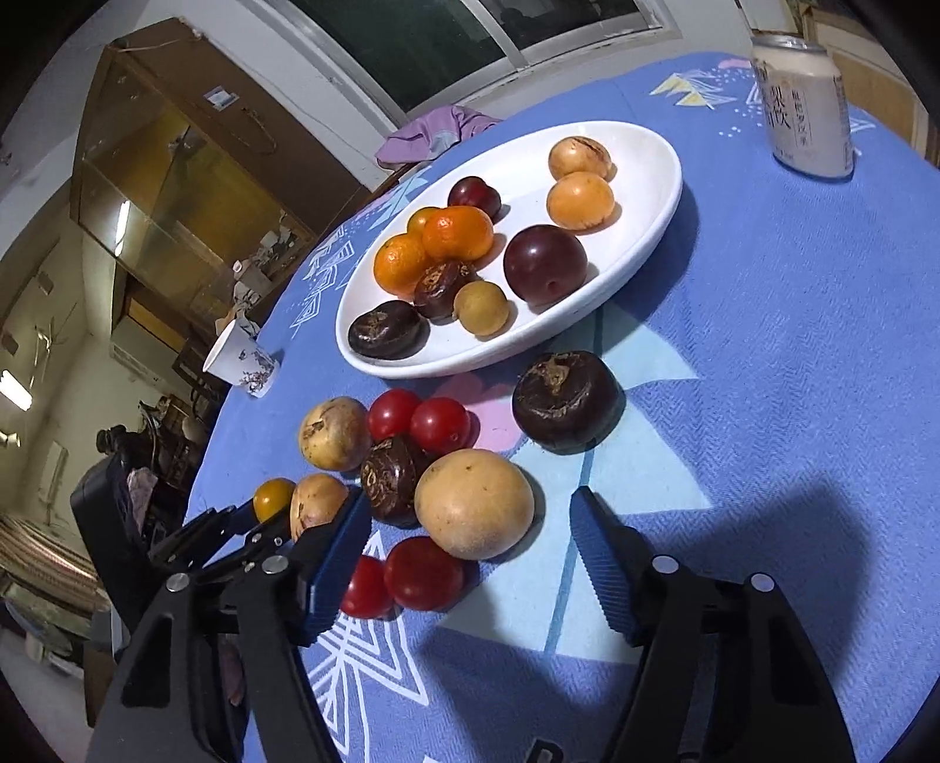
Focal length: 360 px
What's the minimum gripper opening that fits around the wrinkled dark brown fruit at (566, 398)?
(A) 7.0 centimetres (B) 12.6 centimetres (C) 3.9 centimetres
C
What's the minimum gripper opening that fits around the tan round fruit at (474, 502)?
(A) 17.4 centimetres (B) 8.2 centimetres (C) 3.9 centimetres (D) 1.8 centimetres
C
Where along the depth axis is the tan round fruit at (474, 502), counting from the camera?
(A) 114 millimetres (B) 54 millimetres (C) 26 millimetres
A
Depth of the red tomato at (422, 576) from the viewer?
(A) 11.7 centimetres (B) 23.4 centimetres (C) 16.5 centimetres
A
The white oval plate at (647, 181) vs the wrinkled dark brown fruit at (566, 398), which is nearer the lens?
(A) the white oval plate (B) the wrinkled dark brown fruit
B
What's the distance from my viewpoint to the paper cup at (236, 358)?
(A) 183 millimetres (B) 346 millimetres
B
